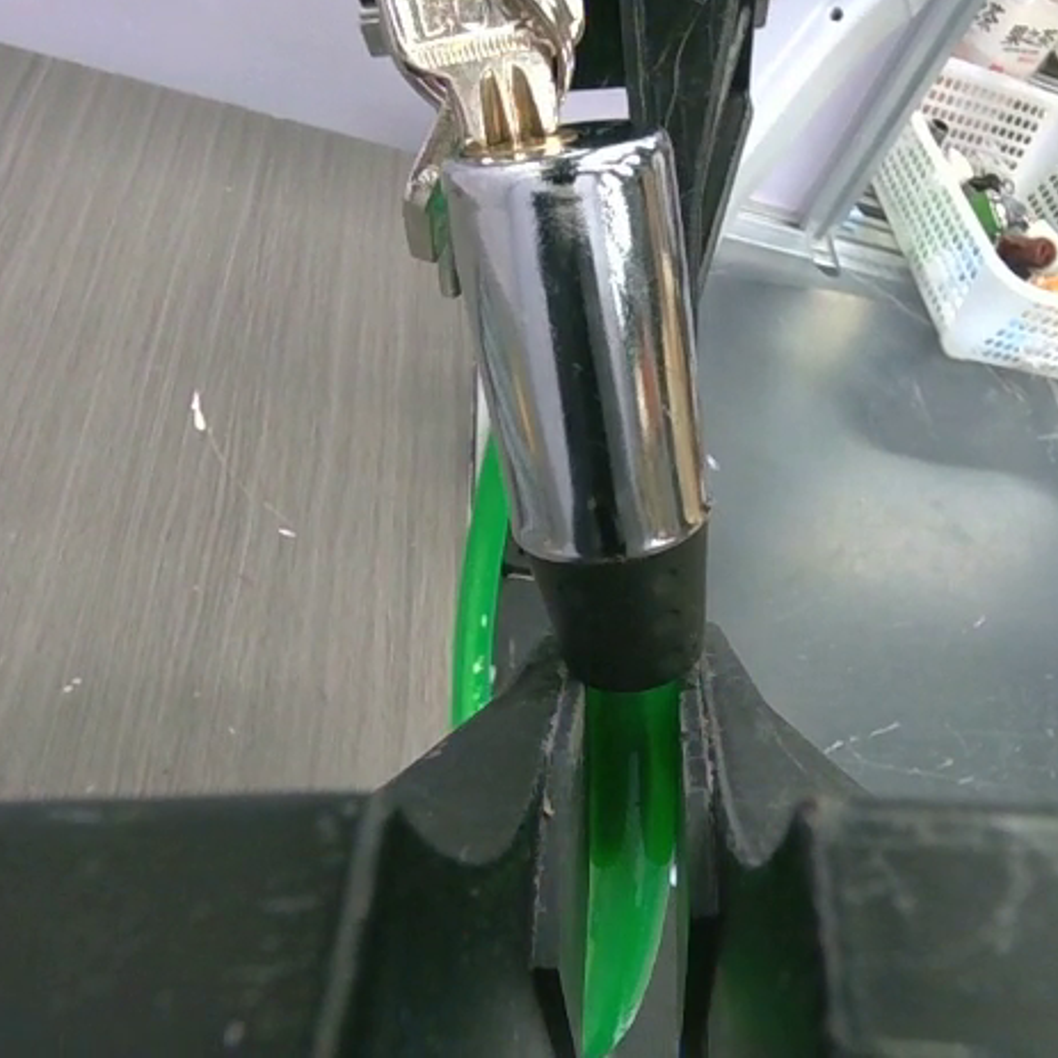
What would the chrome cylinder measure tip to tip? -> About 1.6 inches.
The chrome cylinder — how wide is it in reality? -> About 0.8 inches.
